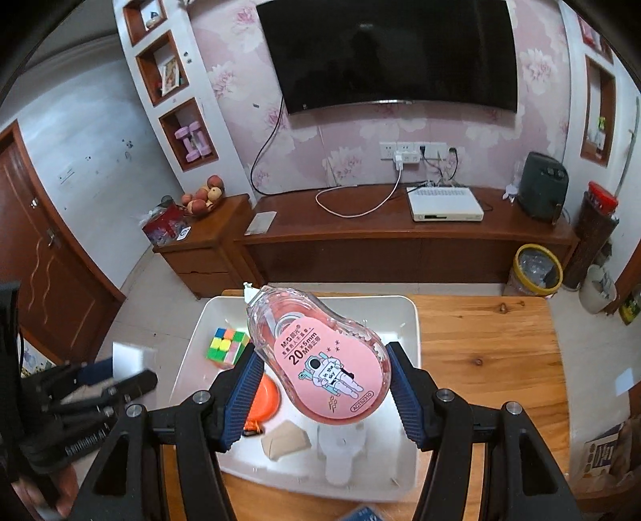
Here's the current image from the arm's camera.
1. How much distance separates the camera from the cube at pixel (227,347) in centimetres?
33.5 cm
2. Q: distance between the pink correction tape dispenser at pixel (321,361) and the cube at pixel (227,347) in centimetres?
28.4 cm
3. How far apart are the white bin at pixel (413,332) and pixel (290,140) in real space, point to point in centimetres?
114.5 cm
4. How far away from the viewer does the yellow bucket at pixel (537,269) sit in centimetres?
77.6 cm
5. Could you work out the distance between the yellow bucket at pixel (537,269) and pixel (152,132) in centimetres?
318.6 cm
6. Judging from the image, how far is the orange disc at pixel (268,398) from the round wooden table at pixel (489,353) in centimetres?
32.4 cm
